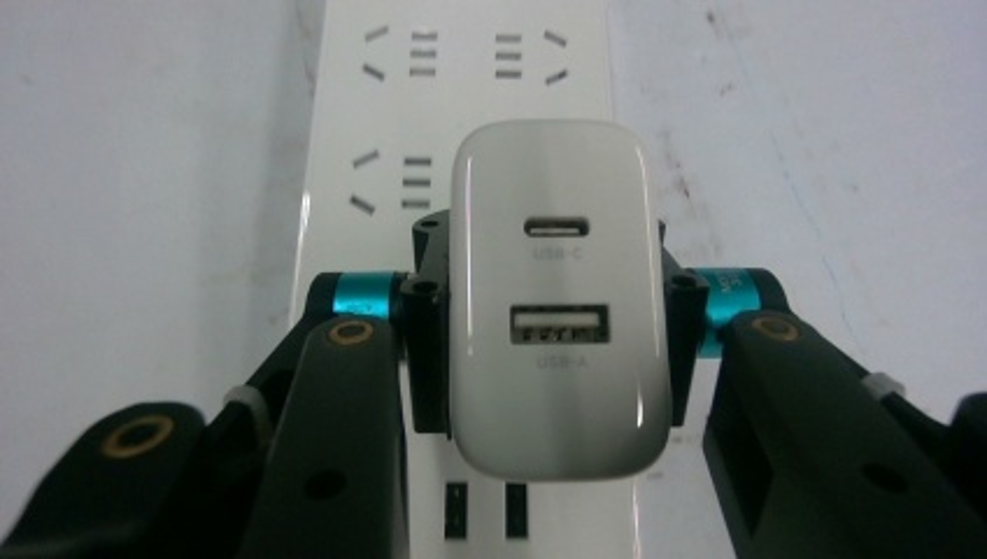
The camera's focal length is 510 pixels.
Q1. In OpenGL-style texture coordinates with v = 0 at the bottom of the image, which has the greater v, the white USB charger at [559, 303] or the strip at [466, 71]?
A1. the strip

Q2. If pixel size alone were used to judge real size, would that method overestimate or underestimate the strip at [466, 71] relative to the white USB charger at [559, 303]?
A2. underestimate

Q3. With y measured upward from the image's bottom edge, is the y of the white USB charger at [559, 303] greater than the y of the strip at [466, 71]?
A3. no

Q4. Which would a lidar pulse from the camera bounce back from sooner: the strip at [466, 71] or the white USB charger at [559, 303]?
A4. the white USB charger

